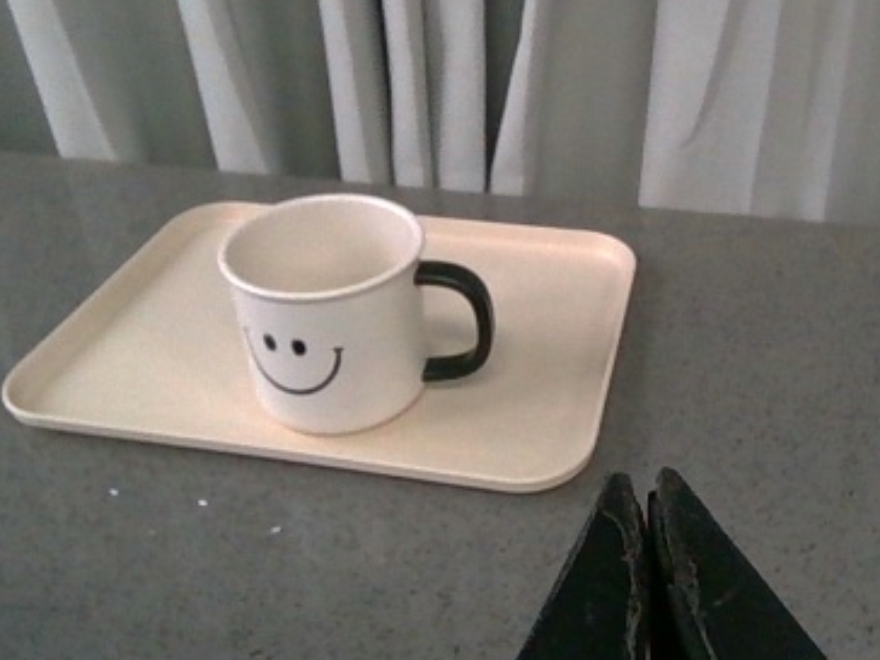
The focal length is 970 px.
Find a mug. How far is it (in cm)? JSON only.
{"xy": [337, 346], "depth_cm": 42.6}
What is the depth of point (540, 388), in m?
0.500
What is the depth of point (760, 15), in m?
0.564
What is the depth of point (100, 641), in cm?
37.1
